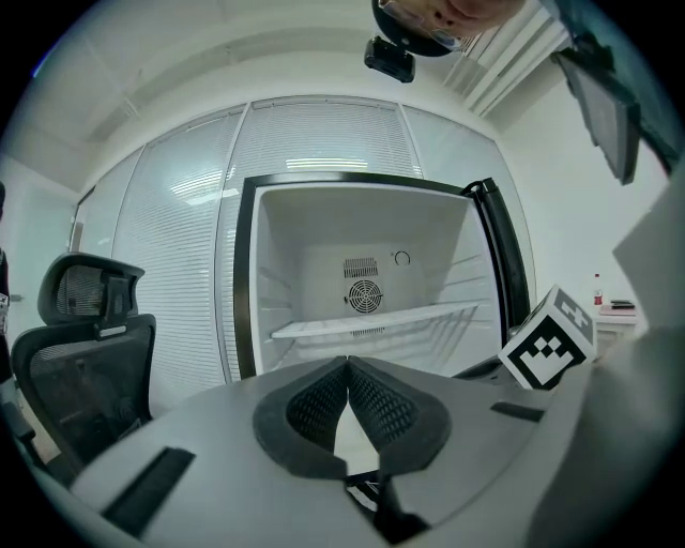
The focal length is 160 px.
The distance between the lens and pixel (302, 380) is 7.4cm.
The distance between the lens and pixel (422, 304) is 41.4cm.
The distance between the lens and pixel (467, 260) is 27.4cm.
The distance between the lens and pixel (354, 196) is 23.1cm.
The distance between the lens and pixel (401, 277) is 42.2cm.
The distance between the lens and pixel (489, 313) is 22.7cm.
